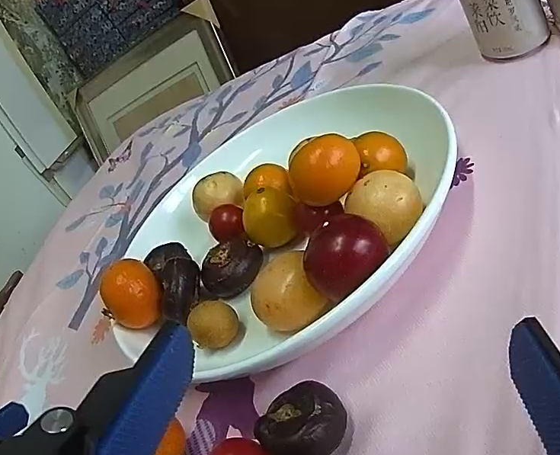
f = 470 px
> Between the spot at pixel (198, 110) and the dark fruit seen at (302, 422), which is at greater depth? Don't guess: give n/a if it isn't shown.
The spot at pixel (198, 110).
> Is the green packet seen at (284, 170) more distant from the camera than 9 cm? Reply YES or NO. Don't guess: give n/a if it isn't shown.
n/a
> The spot at pixel (67, 61) vs the white plate seen at (433, 201): is the first one farther from the camera? Reply YES or NO. Don't guess: give n/a if it isn't shown.
YES.
> Measure how far the spot at pixel (356, 76) and the spot at pixel (262, 179) are from each other.
Approximately 18.9 cm.
